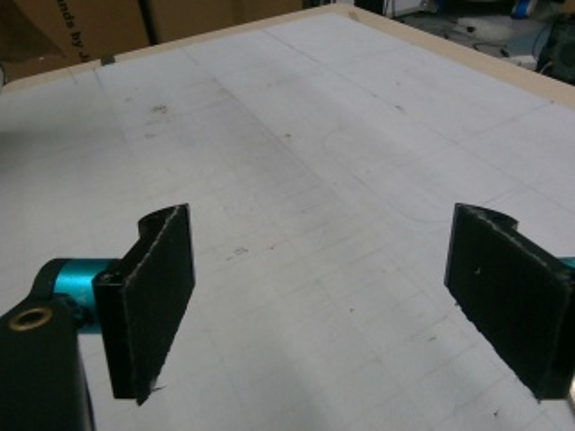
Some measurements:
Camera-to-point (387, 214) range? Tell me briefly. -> 27.9 centimeters from the camera.
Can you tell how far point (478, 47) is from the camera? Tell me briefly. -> 215.8 centimeters.
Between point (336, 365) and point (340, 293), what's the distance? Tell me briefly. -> My estimate is 4.5 centimeters.
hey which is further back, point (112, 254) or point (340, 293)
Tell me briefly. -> The farther one is point (112, 254).
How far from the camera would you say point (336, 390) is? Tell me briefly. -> That's 18.9 centimeters.
